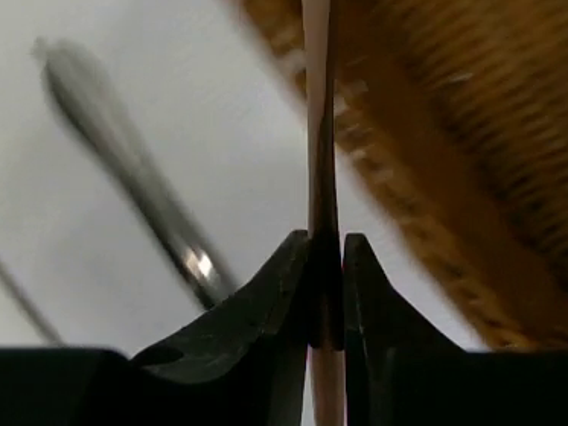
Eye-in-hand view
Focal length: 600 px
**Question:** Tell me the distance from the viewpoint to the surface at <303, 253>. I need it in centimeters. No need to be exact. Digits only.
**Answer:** 13

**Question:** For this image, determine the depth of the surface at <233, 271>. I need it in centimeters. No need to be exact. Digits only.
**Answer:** 32

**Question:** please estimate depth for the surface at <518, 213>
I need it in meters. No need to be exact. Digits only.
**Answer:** 0.23

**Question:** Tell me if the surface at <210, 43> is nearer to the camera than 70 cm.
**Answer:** yes

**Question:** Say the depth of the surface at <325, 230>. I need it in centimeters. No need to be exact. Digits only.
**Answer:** 12

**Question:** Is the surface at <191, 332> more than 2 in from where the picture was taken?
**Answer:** yes

